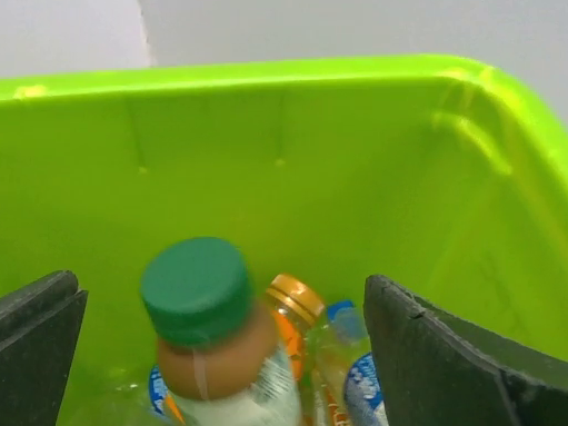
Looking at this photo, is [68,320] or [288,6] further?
[288,6]

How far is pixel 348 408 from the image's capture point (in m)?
0.268

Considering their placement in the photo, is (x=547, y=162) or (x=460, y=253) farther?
(x=460, y=253)

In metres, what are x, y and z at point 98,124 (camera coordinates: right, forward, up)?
(-0.091, 0.228, 0.043)

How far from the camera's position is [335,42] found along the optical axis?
1.261ft

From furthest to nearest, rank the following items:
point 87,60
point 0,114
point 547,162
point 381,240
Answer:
point 87,60, point 381,240, point 0,114, point 547,162

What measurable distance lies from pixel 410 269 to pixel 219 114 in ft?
0.469

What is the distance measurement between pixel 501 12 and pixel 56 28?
30.1cm

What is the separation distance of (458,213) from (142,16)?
0.328 meters

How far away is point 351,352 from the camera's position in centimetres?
29.7

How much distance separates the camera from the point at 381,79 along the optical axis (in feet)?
0.749

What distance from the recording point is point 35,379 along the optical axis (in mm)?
109

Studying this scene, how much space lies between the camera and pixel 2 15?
11.07 inches

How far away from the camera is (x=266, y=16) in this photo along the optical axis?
38.7cm

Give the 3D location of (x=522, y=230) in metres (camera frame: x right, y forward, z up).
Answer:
(0.094, 0.200, -0.007)

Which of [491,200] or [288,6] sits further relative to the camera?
[288,6]

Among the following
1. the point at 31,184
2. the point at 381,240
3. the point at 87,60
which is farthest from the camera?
the point at 87,60

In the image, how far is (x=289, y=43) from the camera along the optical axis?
398mm

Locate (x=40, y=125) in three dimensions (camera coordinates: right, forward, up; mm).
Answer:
(-118, 222, 43)

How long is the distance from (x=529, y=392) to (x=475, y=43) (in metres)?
0.332

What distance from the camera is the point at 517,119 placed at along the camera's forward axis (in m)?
0.207

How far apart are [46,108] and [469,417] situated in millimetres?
214

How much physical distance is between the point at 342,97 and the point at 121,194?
127 millimetres
